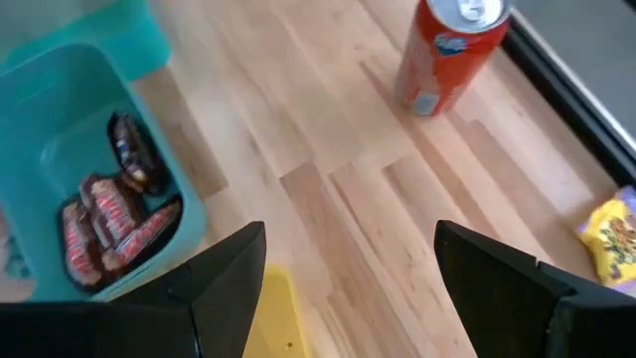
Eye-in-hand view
Prompt: From the camera's point of view, which is nearer: the surface at column 405, row 59 or the red can seen at column 449, row 50? Answer in a sentence.
Response: Checking the surface at column 405, row 59 against the red can seen at column 449, row 50, the one with less depth is the red can seen at column 449, row 50.

Prompt: Depth reading at the surface at column 306, row 249? Answer in a sentence.
Response: The distance between the lens and the surface at column 306, row 249 is 30.1 centimetres.

Prompt: Estimate how far from the lens the surface at column 428, row 249 is. Answer in a sentence.
Response: The surface at column 428, row 249 appears at a camera distance of 29.8 centimetres.

Prompt: Checking: how far is the surface at column 300, row 185 from my camera right now? Answer in a sentence.
Response: The image puts the surface at column 300, row 185 at a depth of 31.6 centimetres.

Prompt: Would the surface at column 618, row 190 be more than 60 centimetres from the camera in this shot?
Response: No.

